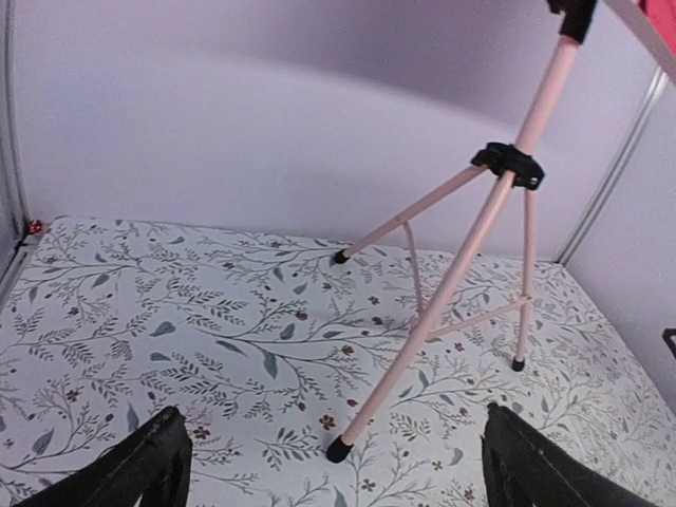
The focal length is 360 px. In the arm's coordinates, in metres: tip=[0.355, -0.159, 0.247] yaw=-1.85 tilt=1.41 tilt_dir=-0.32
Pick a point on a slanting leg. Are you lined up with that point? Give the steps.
Slanting leg: pixel (339, 449)
Going straight down, the gripper lands: below the picture
Error right in the picture ~ 0.071 m
Error up in the picture ~ 0.093 m
Picture right, in the arm's axes = (cos(yaw), sin(yaw)) = (cos(-1.85), sin(-1.85)) = (-0.276, -0.961)
Picture up, in the arm's axes = (-sin(yaw), cos(yaw)) = (0.961, -0.276)
Move = error right * picture right + error up * picture up = 0.071 * (-0.276, -0.961) + 0.093 * (0.961, -0.276) = (0.070, -0.094) m
Target = tip + move = (0.355, -0.159) + (0.070, -0.094) = (0.425, -0.253) m
Distance to move = sqrt(0.070**2 + (-0.094)**2) = 0.117 m
Lined up (within 0.02 m)? 0.117 >= 0.02, so no
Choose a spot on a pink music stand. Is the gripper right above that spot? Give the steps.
Pink music stand: pixel (514, 168)
Going straight down, the gripper lands: below the picture
Error right in the picture ~ 0.148 m
Error up in the picture ~ 0.221 m
Picture right, in the arm's axes = (cos(yaw), sin(yaw)) = (cos(-1.85), sin(-1.85)) = (-0.276, -0.961)
Picture up, in the arm's axes = (-sin(yaw), cos(yaw)) = (0.961, -0.276)
Move = error right * picture right + error up * picture up = 0.148 * (-0.276, -0.961) + 0.221 * (0.961, -0.276) = (0.172, -0.203) m
Target = tip + move = (0.355, -0.159) + (0.172, -0.203) = (0.527, -0.362) m
Distance to move = sqrt(0.172**2 + (-0.203)**2) = 0.266 m
Lined up (within 0.02 m)? 0.266 >= 0.02, so no
